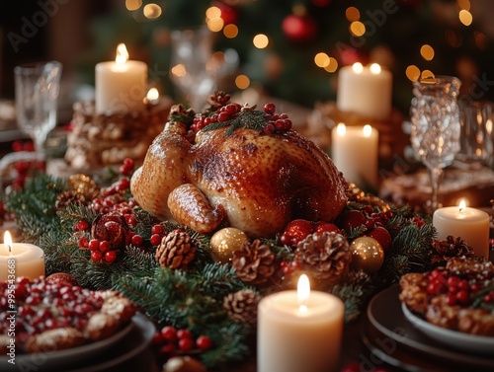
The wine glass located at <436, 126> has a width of 8 cm.
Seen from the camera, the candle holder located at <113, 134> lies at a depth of 224 cm.
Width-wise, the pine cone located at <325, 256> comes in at 7 cm.
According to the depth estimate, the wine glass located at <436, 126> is 206 cm from the camera.
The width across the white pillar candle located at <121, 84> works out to 10 cm.
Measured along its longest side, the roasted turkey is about 29 cm.
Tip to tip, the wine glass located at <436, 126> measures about 22 cm.
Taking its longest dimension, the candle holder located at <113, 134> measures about 19 cm.
